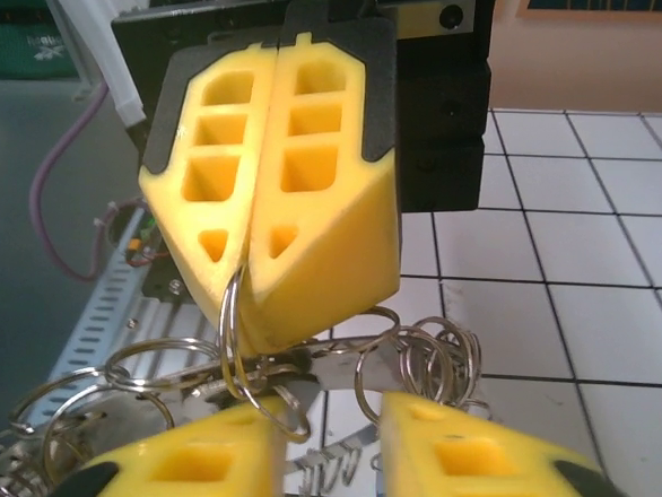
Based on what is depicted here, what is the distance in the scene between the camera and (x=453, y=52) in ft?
0.404

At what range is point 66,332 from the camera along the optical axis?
1.278ft

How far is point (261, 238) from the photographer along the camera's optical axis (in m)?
0.076

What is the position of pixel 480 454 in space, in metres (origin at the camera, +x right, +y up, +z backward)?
(0.024, -0.033, -0.071)

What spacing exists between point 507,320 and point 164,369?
300 millimetres

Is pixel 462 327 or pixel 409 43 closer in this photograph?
pixel 409 43

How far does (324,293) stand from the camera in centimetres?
8.0

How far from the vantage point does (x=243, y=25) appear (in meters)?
0.117

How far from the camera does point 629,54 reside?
61.5 cm

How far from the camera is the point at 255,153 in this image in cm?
8.5

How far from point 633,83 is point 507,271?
420 millimetres

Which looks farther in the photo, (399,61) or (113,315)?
(113,315)

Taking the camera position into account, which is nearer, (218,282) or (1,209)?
(218,282)

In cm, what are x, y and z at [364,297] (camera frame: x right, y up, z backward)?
(0.7, -1.0, -8.9)

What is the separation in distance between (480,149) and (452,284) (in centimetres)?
30.7

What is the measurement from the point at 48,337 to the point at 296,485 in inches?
10.05

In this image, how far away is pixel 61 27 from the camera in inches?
24.38

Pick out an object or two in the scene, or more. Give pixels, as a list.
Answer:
- keyring [228,322]
